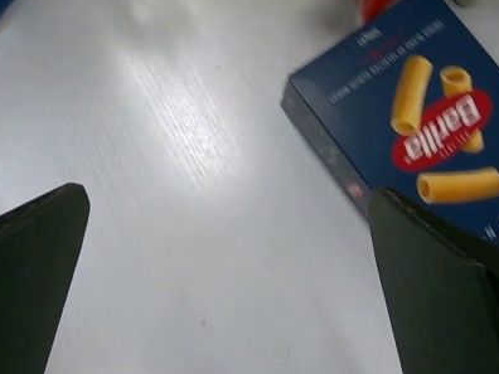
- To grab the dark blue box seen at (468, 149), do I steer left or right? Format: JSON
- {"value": "right"}
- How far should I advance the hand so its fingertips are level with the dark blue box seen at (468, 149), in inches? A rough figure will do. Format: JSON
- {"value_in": 5}
